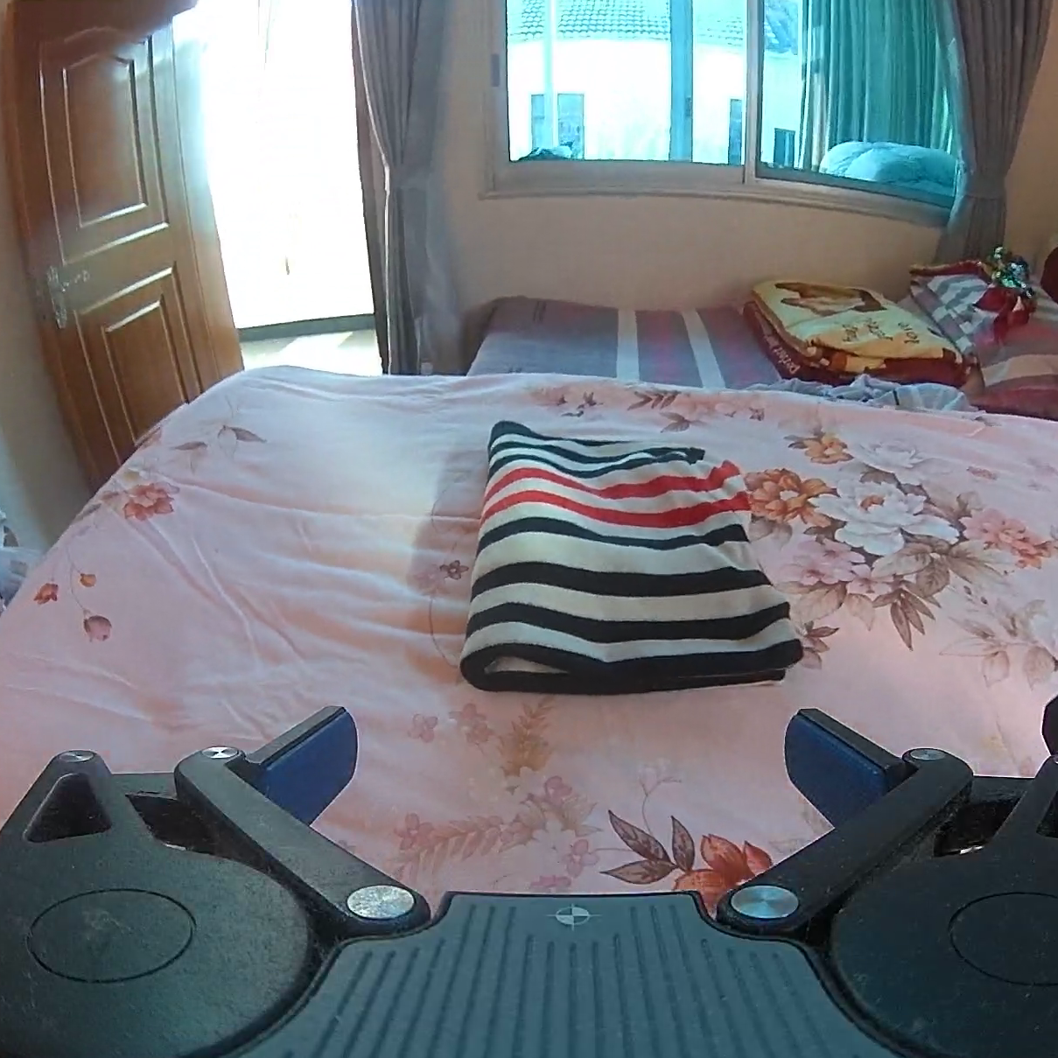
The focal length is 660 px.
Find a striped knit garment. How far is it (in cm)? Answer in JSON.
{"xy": [618, 564], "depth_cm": 44.7}
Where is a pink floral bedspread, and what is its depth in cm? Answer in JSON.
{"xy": [224, 582], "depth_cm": 47.8}
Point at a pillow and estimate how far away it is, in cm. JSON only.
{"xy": [1029, 346], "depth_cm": 132.3}
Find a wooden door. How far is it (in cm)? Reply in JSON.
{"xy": [110, 241], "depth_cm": 153.7}
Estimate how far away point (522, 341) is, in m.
1.746
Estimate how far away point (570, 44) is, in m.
1.995
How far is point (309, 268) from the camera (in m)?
3.191
